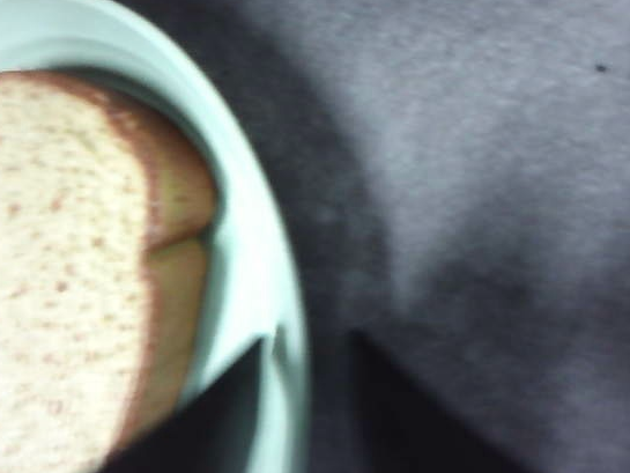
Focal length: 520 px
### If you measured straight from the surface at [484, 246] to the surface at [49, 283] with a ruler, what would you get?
11.3 cm

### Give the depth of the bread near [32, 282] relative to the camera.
14.5 cm

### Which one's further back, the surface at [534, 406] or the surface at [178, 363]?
the surface at [178, 363]

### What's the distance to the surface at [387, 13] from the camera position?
12.4 cm

